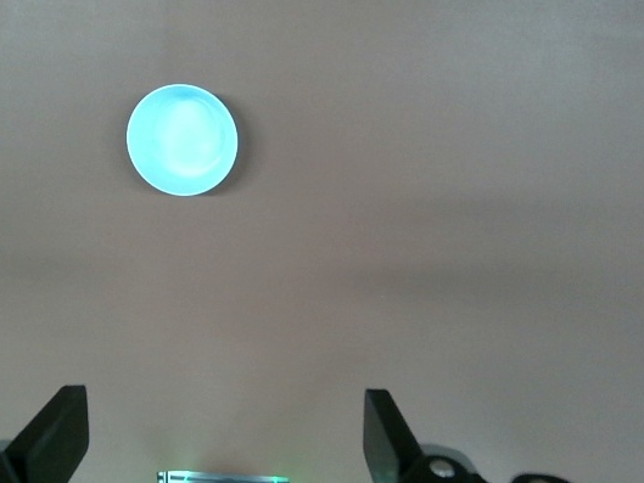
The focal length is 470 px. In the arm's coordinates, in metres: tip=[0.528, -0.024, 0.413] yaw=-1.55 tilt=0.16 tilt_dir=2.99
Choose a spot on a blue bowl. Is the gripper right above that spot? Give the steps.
Blue bowl: at (183, 139)
Going straight down, the gripper lands at: (257, 184)
Offset right in the image ≈ -0.087 m
Offset up in the image ≈ 0.055 m
Image right, in the arm's axes = (cos(yaw), sin(yaw)) = (cos(-1.55), sin(-1.55)) = (0.021, -1.000)
Image up, in the arm's axes = (-sin(yaw), cos(yaw)) = (1.000, 0.021)
Move = offset right × image right + offset up × image up = -0.087 × (0.021, -1.000) + 0.055 × (1.000, 0.021) = (0.053, 0.088) m
New position = tip + move = (0.528, -0.024) + (0.053, 0.088) = (0.581, 0.064) m
Length of the move = √(0.053² + 0.088²) = 0.103 m
Lined up (within 0.02 m)? 0.103 ≥ 0.02, so no
